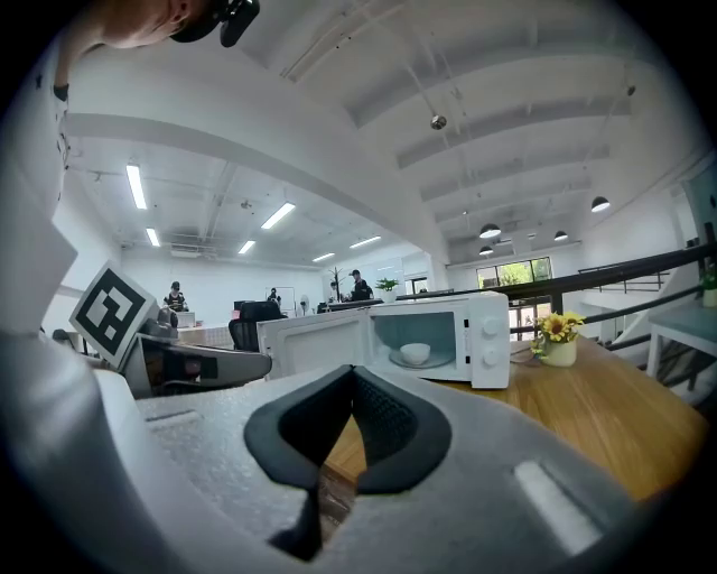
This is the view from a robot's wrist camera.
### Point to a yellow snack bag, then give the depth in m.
not in the image

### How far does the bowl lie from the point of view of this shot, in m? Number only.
0.52

